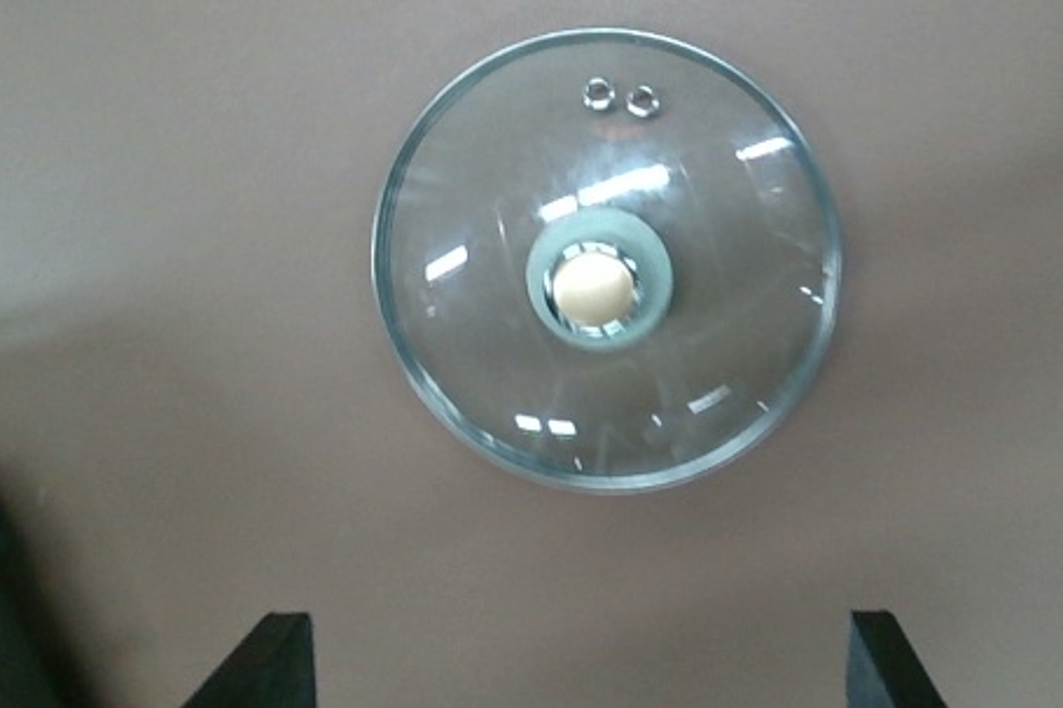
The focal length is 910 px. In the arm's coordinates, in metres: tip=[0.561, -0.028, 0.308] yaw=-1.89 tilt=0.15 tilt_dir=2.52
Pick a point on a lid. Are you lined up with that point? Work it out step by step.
Lid: pixel (610, 232)
Going straight down, the gripper lands at: (644, 285)
Gap right in the image ≈ -0.016 m
Gap up in the image ≈ 0.024 m
Image right, in the arm's axes = (cos(yaw), sin(yaw)) = (cos(-1.89), sin(-1.89)) = (-0.314, -0.949)
Image up, in the arm's axes = (-sin(yaw), cos(yaw)) = (0.949, -0.314)
Move = gap right × image right + gap up × image up = -0.016 × (-0.314, -0.949) + 0.024 × (0.949, -0.314) = (0.028, 0.008) m
Target = tip + move = (0.561, -0.028) + (0.028, 0.008) = (0.589, -0.020) m
Length of the move = √(0.028² + 0.008²) = 0.029 m
Lined up (within 0.02 m)? 0.029 ≥ 0.02, so no
